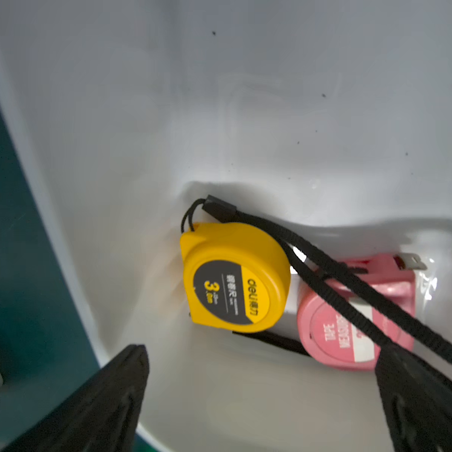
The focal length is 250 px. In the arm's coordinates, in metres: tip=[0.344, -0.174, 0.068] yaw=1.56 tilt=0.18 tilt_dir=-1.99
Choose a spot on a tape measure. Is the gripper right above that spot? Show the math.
Tape measure: at (237, 278)
Where the gripper would land: (272, 307)
Error right in the picture ~ -0.016 m
Error up in the picture ~ 0.014 m
Picture right, in the arm's axes = (cos(yaw), sin(yaw)) = (cos(1.56), sin(1.56)) = (0.011, 1.000)
Picture up, in the arm's axes = (-sin(yaw), cos(yaw)) = (-1.000, 0.011)
Move = error right * picture right + error up * picture up = -0.016 * (0.011, 1.000) + 0.014 * (-1.000, 0.011) = (-0.014, -0.016) m
Goal = tip + move = (0.344, -0.174) + (-0.014, -0.016) = (0.330, -0.190) m
Distance to move = sqrt((-0.014)**2 + (-0.016)**2) = 0.021 m
Lined up (within 0.02 m)? 0.021 >= 0.02, so no
